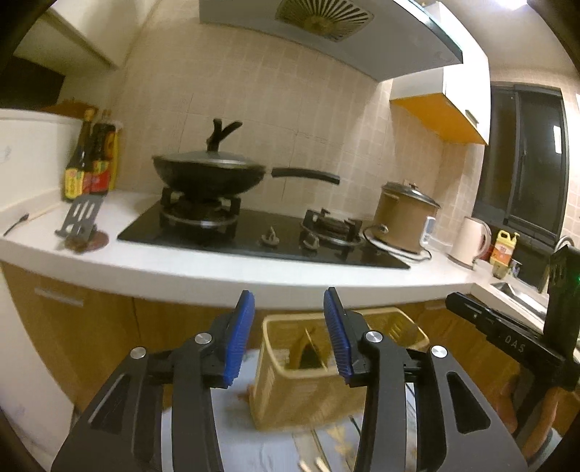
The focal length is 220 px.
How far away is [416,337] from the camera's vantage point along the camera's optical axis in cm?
22.4

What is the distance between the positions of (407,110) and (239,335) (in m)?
1.31

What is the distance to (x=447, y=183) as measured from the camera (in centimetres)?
108.8

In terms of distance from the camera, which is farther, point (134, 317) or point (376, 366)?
point (134, 317)

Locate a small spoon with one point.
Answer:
(16, 223)

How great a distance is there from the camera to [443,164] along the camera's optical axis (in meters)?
1.11

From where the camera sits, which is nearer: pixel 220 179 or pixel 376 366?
pixel 376 366

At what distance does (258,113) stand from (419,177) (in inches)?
37.68

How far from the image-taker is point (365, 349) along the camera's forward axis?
0.07 metres

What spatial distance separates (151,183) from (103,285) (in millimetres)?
603

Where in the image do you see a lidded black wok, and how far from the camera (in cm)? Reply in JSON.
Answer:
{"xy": [210, 174], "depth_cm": 44.0}

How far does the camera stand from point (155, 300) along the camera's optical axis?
29.8 cm

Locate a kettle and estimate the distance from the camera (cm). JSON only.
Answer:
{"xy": [469, 241], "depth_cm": 81.9}

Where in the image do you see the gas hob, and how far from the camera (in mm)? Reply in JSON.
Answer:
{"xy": [254, 232], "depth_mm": 540}

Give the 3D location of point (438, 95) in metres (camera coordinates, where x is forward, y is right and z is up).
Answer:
(0.627, 0.622, 0.605)

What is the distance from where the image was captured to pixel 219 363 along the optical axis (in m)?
0.07

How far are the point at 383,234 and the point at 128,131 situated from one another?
42.43 inches

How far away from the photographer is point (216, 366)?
0.217 ft

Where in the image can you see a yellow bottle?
(504, 247)

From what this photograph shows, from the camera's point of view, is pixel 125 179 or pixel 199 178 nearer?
pixel 199 178

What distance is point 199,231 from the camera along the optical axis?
458 mm

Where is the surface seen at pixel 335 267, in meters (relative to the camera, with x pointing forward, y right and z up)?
(0.462, 0.095, -0.056)

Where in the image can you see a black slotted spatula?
(78, 216)
